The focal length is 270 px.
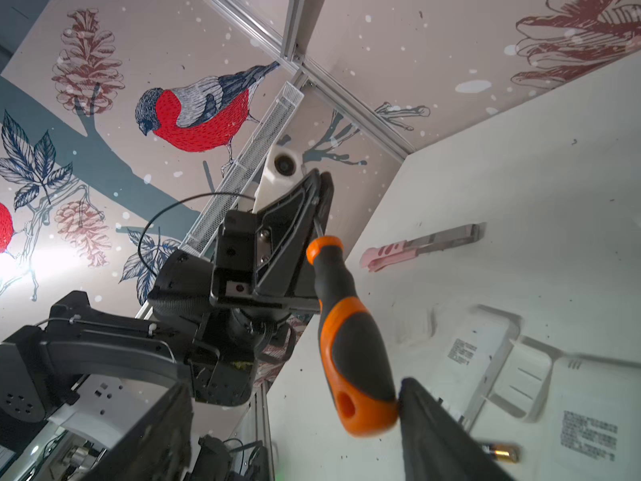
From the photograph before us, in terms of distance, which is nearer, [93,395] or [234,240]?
[234,240]

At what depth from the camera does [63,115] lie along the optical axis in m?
0.60

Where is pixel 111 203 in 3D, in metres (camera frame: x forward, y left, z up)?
(0.640, 0.535, 0.089)

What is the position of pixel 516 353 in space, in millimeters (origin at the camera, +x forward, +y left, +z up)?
(260, -173, -94)

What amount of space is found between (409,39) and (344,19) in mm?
144

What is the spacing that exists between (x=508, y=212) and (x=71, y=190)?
0.89m

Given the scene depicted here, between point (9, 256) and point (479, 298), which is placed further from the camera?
point (9, 256)

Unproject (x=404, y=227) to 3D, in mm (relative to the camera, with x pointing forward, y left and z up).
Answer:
(556, -164, 24)

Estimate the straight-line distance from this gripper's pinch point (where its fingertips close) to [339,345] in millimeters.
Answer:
22

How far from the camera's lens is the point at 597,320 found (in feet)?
0.75

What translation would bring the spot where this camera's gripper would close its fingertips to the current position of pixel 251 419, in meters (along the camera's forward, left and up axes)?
(0.580, 0.167, -0.375)

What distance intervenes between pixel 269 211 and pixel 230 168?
57.5 cm

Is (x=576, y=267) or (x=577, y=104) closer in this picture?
(x=576, y=267)

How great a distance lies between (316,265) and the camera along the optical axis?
134mm

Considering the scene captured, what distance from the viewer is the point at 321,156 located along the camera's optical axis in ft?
2.53

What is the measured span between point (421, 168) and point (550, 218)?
1.201 ft

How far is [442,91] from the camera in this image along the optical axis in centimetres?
58.0

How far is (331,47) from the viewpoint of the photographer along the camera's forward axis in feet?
2.11

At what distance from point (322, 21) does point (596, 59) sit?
47.2 cm

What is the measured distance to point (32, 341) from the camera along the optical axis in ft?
0.86

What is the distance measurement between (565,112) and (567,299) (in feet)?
0.83

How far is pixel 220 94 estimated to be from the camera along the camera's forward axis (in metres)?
0.69

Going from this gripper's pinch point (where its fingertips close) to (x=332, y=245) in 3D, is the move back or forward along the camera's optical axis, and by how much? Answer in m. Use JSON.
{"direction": "forward", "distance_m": 0.044}

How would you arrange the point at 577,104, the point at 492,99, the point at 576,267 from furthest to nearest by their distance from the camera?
1. the point at 492,99
2. the point at 577,104
3. the point at 576,267

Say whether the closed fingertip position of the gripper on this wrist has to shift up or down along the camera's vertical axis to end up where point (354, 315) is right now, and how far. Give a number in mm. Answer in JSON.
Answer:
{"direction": "up", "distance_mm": 23}

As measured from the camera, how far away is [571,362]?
21.3cm

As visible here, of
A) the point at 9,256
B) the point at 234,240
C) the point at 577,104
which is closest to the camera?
the point at 234,240
